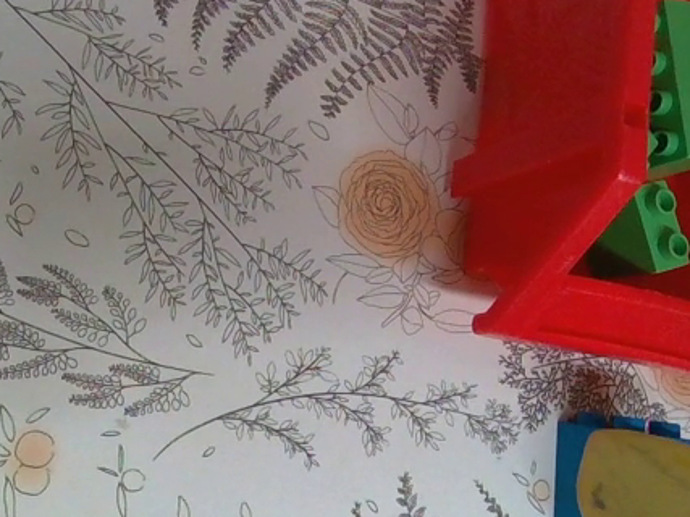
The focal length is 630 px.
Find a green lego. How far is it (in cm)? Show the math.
Position in the image: (687, 141)
Endpoints: (686, 2), (686, 170)
Apparent span = 170 - 2 = 168 px
Actual span ≈ 6.5 cm
Depth = focal length × actual span / apparent span = 630 × 6.5 / 168 = 24.4 cm
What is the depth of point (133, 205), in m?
0.197
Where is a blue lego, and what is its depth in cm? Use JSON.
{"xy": [572, 432], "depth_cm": 22.6}
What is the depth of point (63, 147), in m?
0.193
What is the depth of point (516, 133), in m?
0.217
